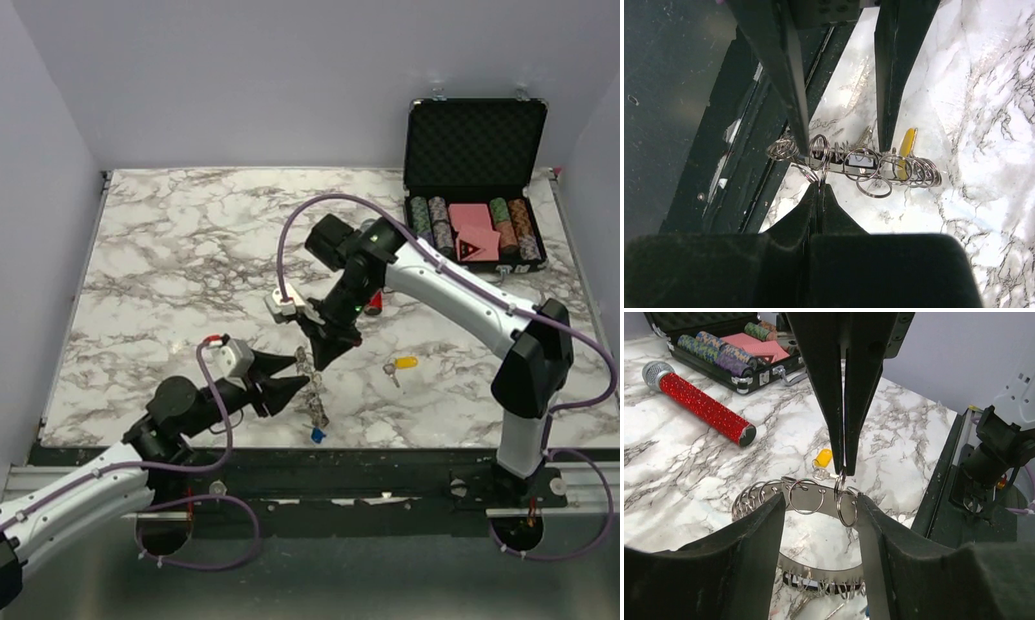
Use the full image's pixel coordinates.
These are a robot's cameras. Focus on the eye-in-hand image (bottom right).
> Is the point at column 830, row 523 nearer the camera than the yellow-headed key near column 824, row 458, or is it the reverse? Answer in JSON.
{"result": "point at column 830, row 523"}
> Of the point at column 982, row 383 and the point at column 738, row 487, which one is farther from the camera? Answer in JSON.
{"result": "point at column 982, row 383"}
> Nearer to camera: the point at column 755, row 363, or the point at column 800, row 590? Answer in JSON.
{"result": "point at column 800, row 590"}
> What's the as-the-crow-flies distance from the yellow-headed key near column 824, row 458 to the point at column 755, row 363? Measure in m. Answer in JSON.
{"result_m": 0.281}
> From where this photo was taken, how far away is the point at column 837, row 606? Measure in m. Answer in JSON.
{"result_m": 0.268}
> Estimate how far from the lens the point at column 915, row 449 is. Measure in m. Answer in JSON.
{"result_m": 0.502}
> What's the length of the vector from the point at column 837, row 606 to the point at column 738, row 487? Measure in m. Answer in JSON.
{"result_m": 0.196}
